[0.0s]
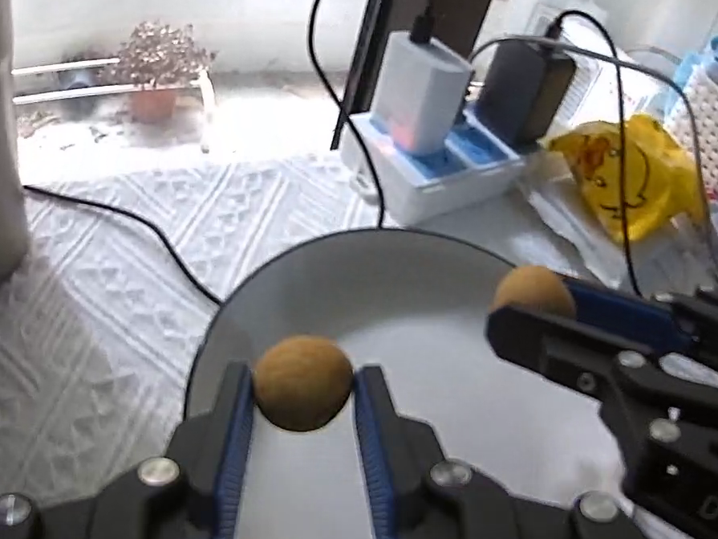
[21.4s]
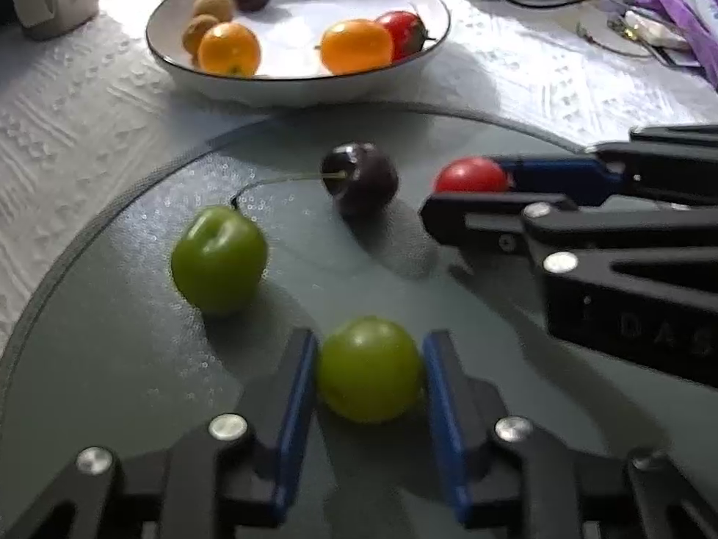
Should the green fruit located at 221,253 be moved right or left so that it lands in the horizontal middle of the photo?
right
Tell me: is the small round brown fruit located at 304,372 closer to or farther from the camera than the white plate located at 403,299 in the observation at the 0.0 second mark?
closer
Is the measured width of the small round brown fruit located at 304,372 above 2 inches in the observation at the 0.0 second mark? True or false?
false
